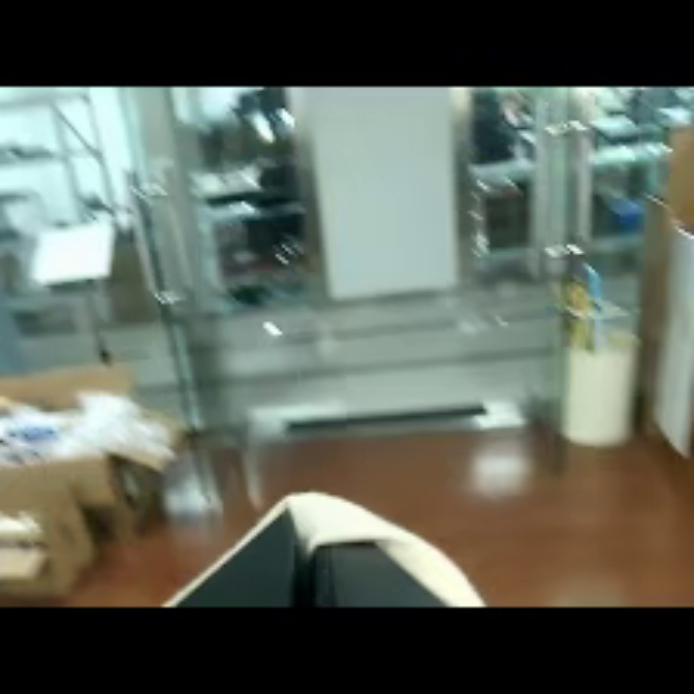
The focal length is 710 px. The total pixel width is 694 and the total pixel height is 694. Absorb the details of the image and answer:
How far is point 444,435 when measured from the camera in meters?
2.376

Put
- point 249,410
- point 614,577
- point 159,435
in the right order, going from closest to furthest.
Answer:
1. point 614,577
2. point 159,435
3. point 249,410

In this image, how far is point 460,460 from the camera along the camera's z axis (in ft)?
7.240

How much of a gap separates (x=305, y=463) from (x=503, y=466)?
2.065 ft

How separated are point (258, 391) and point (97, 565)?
3.414 ft

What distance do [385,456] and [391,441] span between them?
0.351 feet

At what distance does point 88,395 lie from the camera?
7.143 feet

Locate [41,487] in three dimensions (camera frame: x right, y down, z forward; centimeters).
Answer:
(-71.7, 28.0, 196.5)

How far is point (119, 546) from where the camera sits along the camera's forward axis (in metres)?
2.054

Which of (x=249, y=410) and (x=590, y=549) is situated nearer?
(x=590, y=549)

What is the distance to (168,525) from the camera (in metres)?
2.123

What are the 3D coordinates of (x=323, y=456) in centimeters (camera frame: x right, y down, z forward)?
(7.5, 23.4, 236.4)

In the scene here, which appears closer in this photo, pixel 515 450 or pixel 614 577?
pixel 614 577

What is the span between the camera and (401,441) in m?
2.385

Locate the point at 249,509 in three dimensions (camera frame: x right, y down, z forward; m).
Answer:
(-0.155, 0.370, 2.133)

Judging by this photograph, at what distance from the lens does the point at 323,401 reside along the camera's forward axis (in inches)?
108.67

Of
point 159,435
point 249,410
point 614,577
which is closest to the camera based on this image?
point 614,577

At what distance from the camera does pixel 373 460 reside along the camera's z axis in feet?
7.538

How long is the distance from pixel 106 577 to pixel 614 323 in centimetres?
171.2

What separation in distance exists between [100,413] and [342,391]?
3.327ft

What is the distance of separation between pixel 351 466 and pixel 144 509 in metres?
0.663

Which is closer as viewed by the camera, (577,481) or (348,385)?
(577,481)

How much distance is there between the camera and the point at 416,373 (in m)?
2.742
